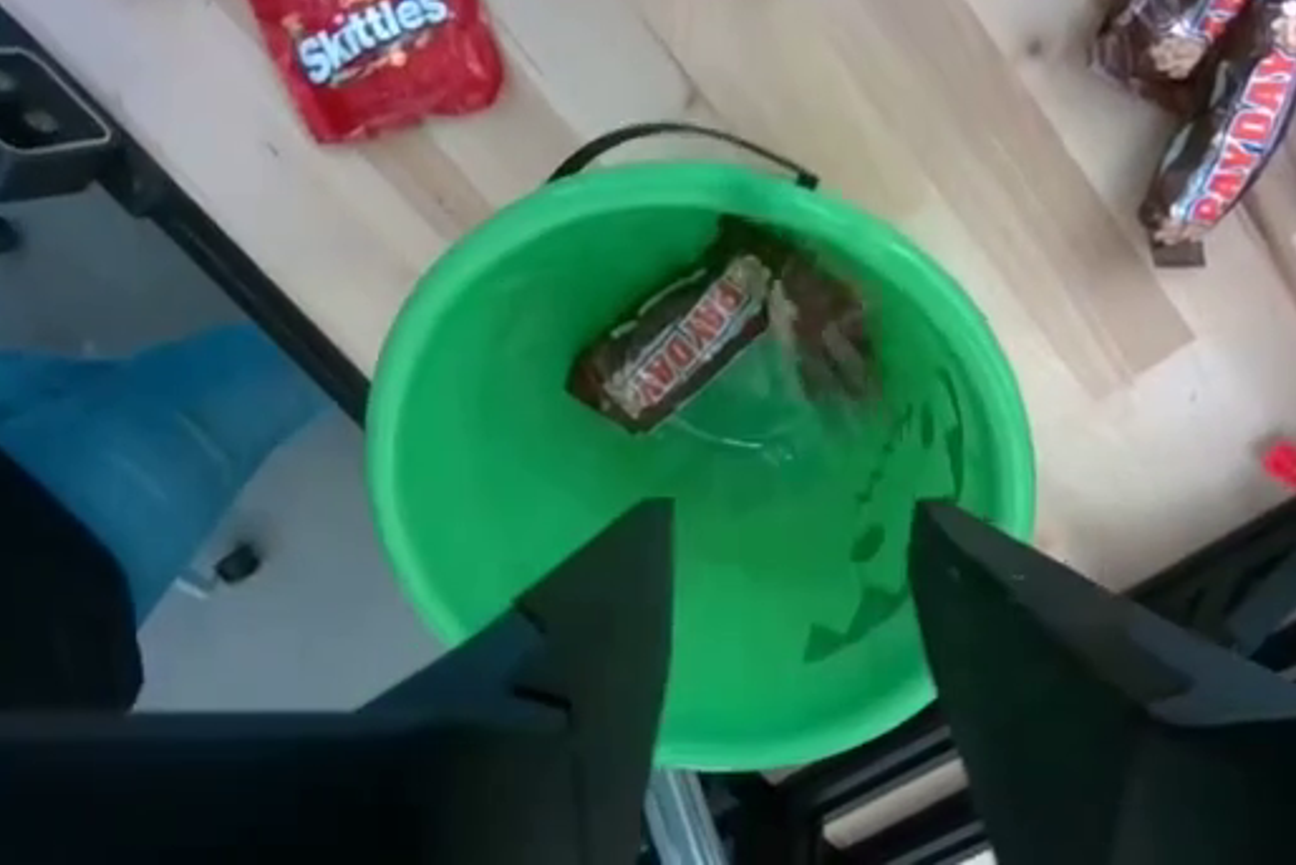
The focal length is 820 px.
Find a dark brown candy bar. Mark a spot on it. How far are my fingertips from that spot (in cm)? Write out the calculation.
Where the fingertips would meet: at (816, 544), depth ≈ 10.9 cm
Dark brown candy bar: at (1221, 150), depth ≈ 26.1 cm
Ahead = object depth - fingertip depth = 26.1 - 10.9 = 15.2 cm
Right of the fingertips ≈ 14.5 cm
Down from the fingertips ≈ -10.0 cm
Straight-line distance = sqrt(ahead^2 + right^2 + down^2) = sqrt(15.2^2 + 14.5^2 + (-10.0)^2) = 23.3 cm
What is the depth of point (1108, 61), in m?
0.266
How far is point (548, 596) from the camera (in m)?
0.076
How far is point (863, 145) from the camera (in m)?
0.296
